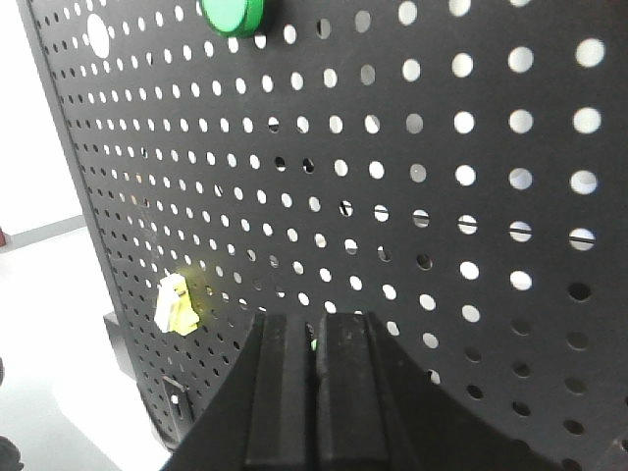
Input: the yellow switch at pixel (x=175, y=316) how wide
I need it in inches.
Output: 1.0 inches
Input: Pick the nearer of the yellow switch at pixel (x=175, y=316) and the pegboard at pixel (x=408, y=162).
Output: the pegboard
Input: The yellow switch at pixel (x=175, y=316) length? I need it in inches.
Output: 1.4 inches
